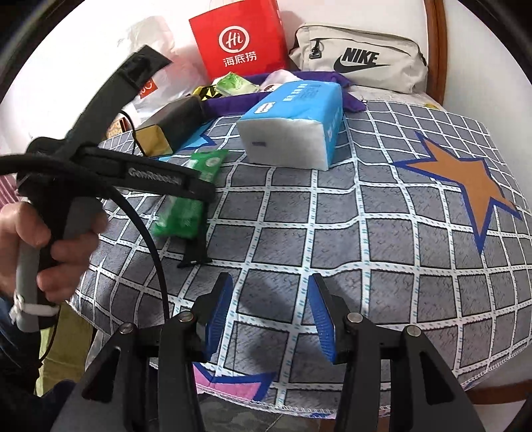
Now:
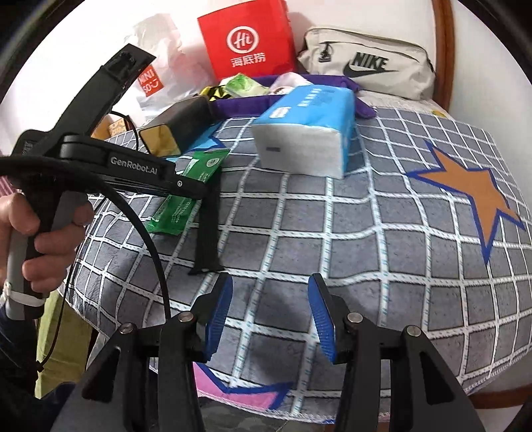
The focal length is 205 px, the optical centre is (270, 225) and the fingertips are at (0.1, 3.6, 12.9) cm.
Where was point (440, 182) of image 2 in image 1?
[430, 172]
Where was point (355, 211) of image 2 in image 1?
[340, 202]
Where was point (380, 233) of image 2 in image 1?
[363, 222]
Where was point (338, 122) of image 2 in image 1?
[322, 115]
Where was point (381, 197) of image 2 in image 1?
[365, 187]
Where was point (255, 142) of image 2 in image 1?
[242, 137]
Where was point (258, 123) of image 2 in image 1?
[243, 119]
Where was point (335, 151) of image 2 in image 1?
[319, 143]
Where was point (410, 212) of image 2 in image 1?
[396, 201]
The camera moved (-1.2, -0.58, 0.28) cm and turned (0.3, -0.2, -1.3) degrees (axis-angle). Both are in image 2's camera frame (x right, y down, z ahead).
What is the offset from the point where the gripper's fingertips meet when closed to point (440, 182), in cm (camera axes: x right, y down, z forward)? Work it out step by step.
Match in image 1: (430, 172)
Lens distortion: too large to triangulate
Depth ≈ 15.8 cm
Right of the camera ≈ 18.1 cm
Down from the camera ≈ -4.6 cm
Offset = (right, down, depth) − fingertips = (18.1, -4.6, 15.8) − (0.1, 3.6, 12.9) = (18.0, -8.2, 2.9) cm
Between the fingers? no
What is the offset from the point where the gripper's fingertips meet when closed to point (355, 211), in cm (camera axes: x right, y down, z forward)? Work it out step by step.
Match in image 1: (340, 202)
Lens distortion: too large to triangulate
Depth ≈ 16.1 cm
Right of the camera ≈ 7.1 cm
Down from the camera ≈ -1.2 cm
Offset = (right, down, depth) − fingertips = (7.1, -1.2, 16.1) − (0.1, 3.6, 12.9) = (7.0, -4.8, 3.2) cm
Between the fingers? no
